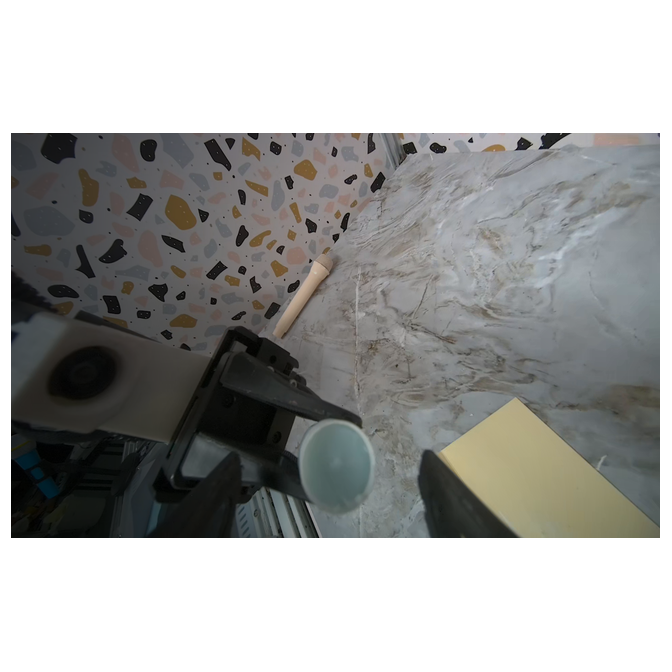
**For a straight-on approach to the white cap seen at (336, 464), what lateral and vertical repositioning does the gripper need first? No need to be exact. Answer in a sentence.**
Move 3 mm right and 3 mm down.

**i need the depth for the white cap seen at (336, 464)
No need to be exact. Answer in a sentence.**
The white cap seen at (336, 464) sits about 97 mm away.

